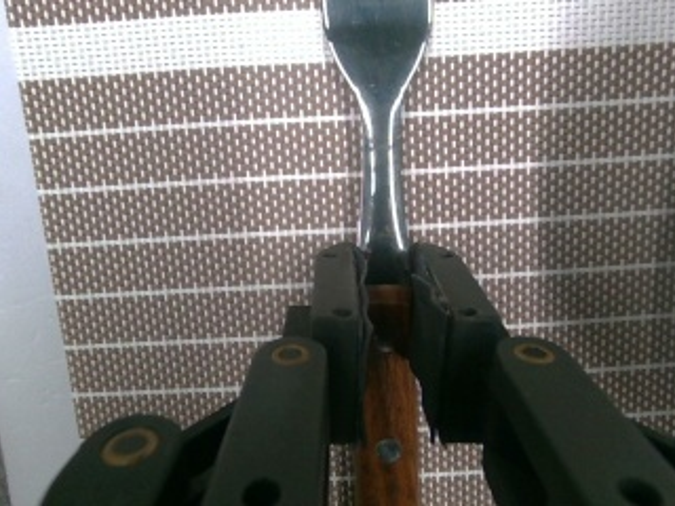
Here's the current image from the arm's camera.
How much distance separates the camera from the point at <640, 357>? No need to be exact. That's 11 cm.
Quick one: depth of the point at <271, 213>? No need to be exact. The point at <271, 213> sits about 11 cm away.
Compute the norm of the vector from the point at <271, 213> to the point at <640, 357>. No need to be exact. It comes to 10 cm.
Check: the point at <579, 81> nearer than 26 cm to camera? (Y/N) Y
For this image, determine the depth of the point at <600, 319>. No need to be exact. Maybe 11 cm.
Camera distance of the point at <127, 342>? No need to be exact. 11 cm or so.
